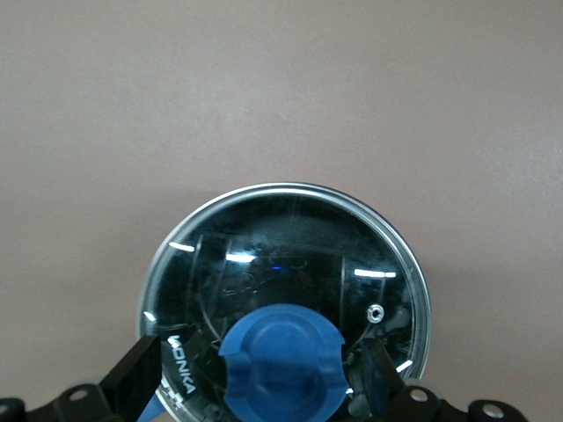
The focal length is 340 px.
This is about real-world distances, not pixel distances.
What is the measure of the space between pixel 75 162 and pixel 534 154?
371 mm

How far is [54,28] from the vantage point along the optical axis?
26.5cm

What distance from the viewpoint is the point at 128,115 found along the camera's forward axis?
0.271 metres

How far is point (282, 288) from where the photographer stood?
0.611 feet

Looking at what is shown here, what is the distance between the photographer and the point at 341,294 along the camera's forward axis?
187 mm

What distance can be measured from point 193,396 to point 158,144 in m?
0.186

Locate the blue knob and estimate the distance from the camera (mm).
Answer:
(281, 364), 149 mm

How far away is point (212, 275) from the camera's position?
192 mm

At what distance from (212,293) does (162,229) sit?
0.367 ft

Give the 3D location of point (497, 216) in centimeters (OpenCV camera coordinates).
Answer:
(17.4, 0.2, 27.6)

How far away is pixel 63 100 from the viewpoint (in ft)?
0.888

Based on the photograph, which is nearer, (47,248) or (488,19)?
(488,19)

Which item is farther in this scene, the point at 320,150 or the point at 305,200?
the point at 320,150

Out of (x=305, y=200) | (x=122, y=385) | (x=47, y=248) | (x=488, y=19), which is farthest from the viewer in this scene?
(x=47, y=248)

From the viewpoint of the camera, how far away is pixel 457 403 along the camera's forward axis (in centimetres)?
28.9

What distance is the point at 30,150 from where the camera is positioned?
0.276m

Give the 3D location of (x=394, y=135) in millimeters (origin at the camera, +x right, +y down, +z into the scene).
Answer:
(88, -63, 270)

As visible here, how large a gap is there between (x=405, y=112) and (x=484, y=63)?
0.231 feet
